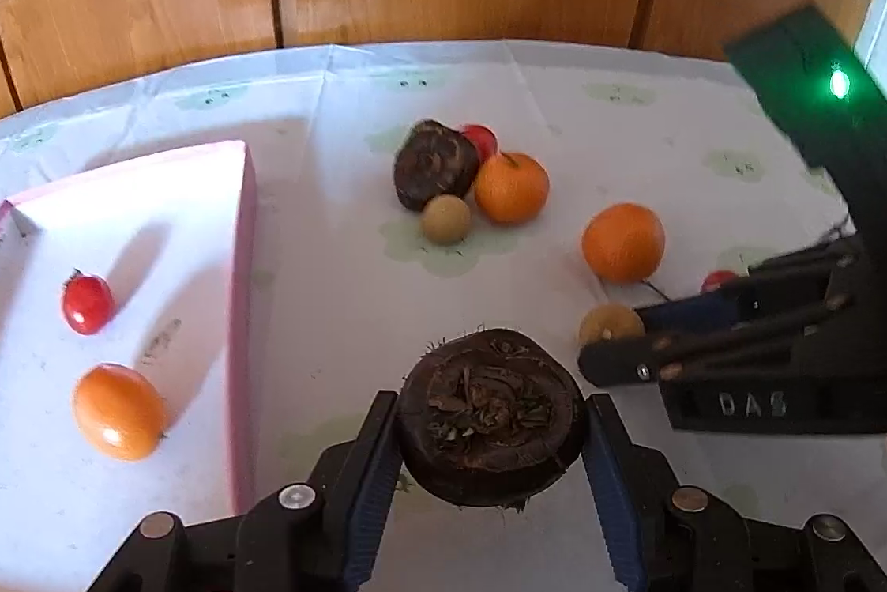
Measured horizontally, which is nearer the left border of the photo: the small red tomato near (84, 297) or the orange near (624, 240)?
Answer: the small red tomato
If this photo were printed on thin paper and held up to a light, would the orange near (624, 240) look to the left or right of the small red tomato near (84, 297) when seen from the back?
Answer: left
